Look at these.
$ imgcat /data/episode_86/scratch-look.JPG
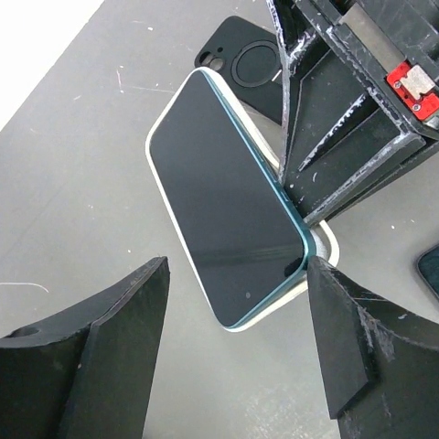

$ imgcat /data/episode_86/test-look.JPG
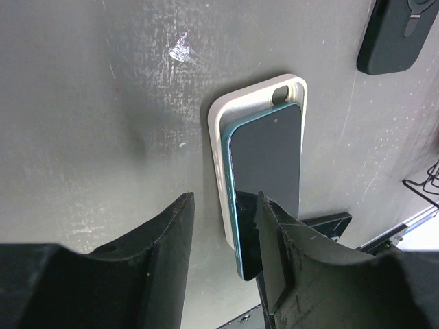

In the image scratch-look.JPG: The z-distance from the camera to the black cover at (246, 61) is 38 centimetres.
